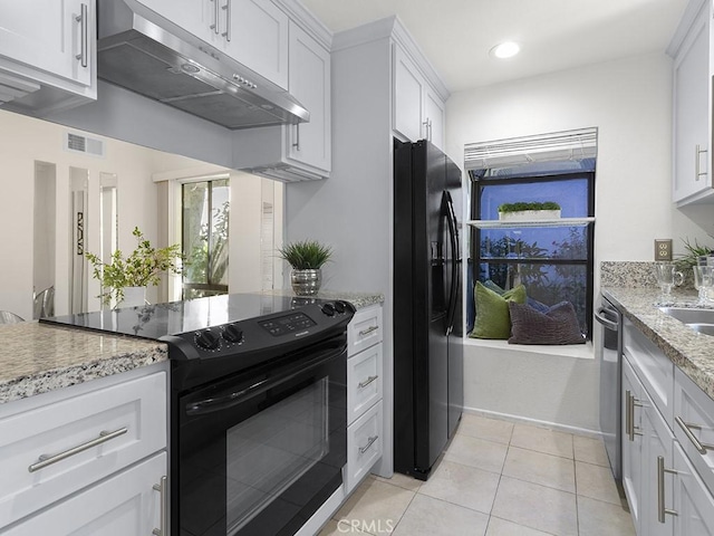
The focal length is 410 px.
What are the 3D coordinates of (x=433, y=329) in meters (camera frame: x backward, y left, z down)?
(-2.14, -0.40, 0.32)

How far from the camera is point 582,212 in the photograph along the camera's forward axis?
9.56ft

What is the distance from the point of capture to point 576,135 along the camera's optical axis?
8.93 feet

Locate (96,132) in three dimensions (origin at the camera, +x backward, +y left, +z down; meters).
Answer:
(-1.57, 0.99, -0.51)

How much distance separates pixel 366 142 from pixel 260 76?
667 millimetres

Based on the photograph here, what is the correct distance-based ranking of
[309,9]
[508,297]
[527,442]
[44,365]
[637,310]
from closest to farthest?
[44,365], [637,310], [309,9], [527,442], [508,297]

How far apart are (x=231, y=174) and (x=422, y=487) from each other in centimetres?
215

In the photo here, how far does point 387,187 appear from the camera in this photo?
7.01ft

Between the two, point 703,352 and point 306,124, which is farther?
point 306,124

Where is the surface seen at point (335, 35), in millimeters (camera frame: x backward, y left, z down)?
(-2230, 117, -1253)

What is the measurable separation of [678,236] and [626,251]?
277 mm

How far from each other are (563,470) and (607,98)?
7.38 feet

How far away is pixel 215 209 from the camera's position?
9.07ft

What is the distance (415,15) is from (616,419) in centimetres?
216

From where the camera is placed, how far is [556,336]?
9.27 ft

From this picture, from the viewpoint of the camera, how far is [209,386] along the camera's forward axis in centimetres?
109

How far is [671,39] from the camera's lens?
2.34 meters

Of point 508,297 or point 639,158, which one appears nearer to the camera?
point 639,158

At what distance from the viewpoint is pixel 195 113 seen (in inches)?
74.4

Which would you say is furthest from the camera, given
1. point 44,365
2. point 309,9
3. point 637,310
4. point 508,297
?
point 508,297

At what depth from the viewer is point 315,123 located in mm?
2148

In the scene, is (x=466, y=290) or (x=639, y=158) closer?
(x=639, y=158)

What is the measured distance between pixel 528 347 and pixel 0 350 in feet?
8.97
